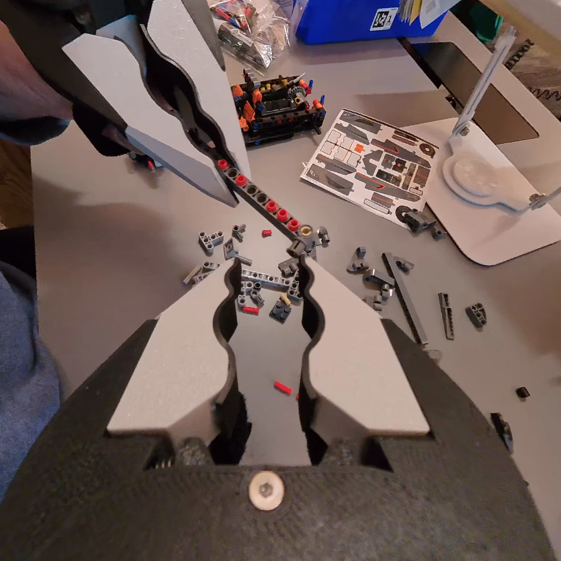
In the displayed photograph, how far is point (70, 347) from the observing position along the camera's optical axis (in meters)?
0.24

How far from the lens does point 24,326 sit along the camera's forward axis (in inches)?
8.79

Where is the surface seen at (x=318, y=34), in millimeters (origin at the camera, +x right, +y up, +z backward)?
(58, 388, -480)

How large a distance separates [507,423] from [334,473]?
1.001ft

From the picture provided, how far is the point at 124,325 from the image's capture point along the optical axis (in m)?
0.25

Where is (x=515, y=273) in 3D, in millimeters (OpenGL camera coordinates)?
(267, 7, -347)

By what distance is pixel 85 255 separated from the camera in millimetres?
273

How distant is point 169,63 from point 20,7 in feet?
0.20

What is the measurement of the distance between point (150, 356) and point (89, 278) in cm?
23.5

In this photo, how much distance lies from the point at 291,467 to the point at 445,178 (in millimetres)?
427

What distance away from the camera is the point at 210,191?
16.3cm

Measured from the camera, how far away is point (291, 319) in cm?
27.9

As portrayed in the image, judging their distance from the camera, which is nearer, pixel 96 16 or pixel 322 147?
pixel 96 16

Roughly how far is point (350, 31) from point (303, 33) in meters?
0.08

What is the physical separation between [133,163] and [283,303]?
0.23m

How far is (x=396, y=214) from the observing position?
35.7cm

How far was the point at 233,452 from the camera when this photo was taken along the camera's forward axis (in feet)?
0.73

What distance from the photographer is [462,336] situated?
0.30 metres

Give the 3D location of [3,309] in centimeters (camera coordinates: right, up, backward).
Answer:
(-20.5, -2.2, -20.8)
